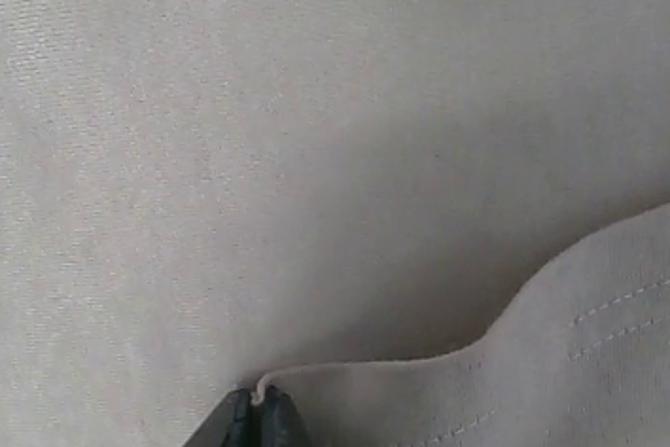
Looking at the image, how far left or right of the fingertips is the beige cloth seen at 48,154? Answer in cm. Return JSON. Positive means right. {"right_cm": -3.7}
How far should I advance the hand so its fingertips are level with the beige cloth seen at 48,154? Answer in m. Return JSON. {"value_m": 0.026}
